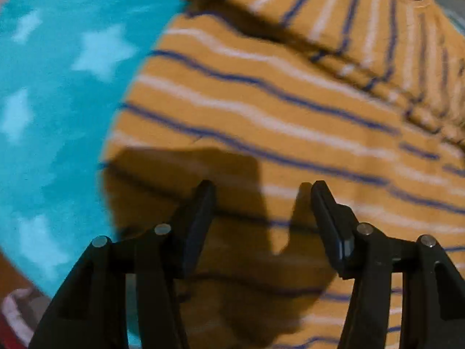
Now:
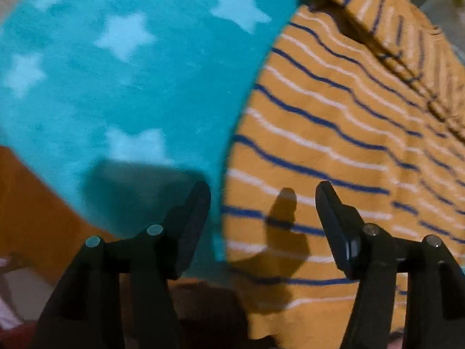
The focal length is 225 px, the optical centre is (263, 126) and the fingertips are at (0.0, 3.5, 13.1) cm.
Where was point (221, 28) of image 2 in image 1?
[80, 86]
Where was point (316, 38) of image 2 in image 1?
[186, 62]
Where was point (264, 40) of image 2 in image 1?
[122, 87]
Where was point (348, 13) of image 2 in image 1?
[237, 5]
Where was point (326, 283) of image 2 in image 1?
out of view
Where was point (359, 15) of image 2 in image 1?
[257, 2]
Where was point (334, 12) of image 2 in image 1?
[222, 8]
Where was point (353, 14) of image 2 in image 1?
[245, 4]
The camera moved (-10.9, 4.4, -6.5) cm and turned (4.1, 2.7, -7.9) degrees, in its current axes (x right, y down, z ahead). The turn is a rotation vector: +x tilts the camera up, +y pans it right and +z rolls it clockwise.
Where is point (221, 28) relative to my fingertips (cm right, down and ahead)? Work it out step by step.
Same point in image 1: (80, 86)
Lens distortion: too large to triangulate
Depth ~ 17.2 cm
Right of the camera ~ -3.5 cm
Down from the camera ~ -8.1 cm
Offset = (right, down, depth) - fingertips = (-3.5, -8.1, 17.2) - (0.0, 3.5, 13.1) = (-3.5, -11.6, 4.1) cm
Between the fingers? no
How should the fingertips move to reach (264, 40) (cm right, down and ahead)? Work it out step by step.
Same point in image 1: (122, 87)
Lens distortion: too large to triangulate
Depth ~ 18.0 cm
Right of the camera ~ 0.0 cm
Down from the camera ~ -7.3 cm
Offset = (right, down, depth) - fingertips = (0.0, -7.3, 18.0) - (0.0, 3.5, 13.1) = (0.0, -10.8, 4.9) cm
Between the fingers? no
